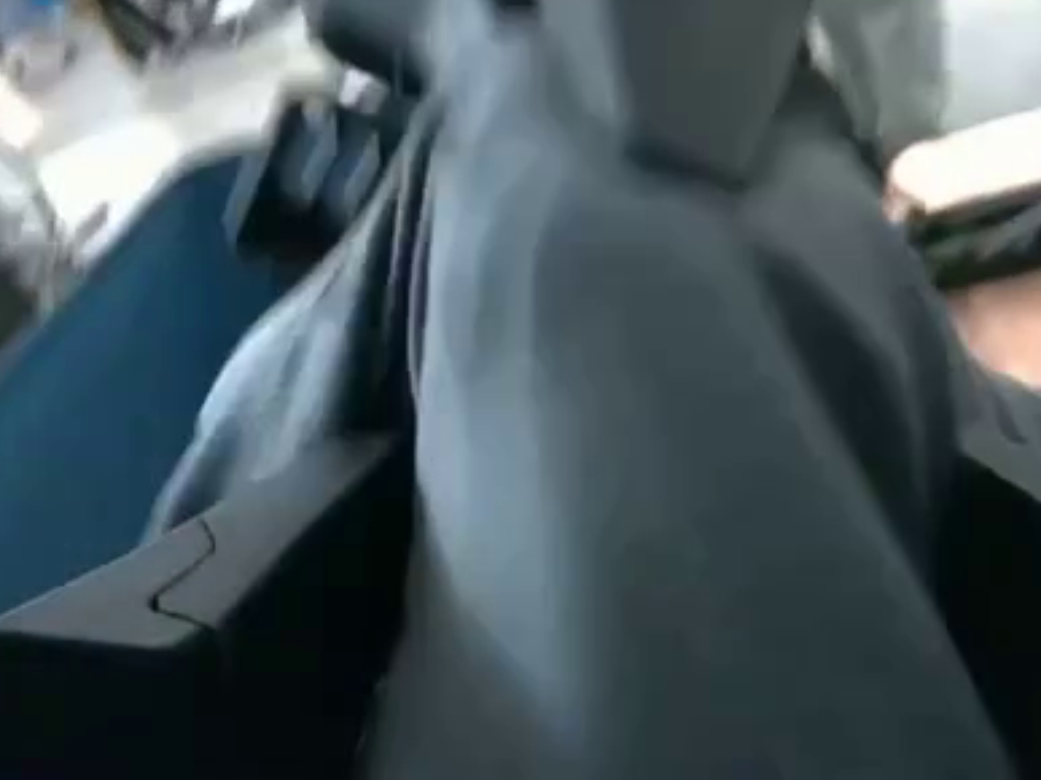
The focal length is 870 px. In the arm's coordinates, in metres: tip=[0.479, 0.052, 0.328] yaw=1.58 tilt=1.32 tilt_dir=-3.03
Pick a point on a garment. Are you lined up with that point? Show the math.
Garment: pixel (660, 404)
Where the gripper would land, going straight down: (668, 454)
Gap right in the picture ≈ 0.008 m
Gap up in the picture ≈ -0.027 m, after correcting for the viewing angle (in raw pixels, the point is above the landing spot)
Picture right, in the arm's axes = (cos(yaw), sin(yaw)) = (cos(1.58), sin(1.58)) = (-0.009, 1.000)
Picture up, in the arm's axes = (-sin(yaw), cos(yaw)) = (-1.000, -0.009)
Move = gap right × picture right + gap up × picture up = 0.008 × (-0.009, 1.000) + (-0.027) × (-1.000, -0.009) = (0.027, 0.008) m
New position = tip + move = (0.479, 0.052) + (0.027, 0.008) = (0.506, 0.060) m
Length of the move = √(0.027² + 0.008²) = 0.028 m
Lined up (within 0.02 m)? 0.028 ≥ 0.02, so no
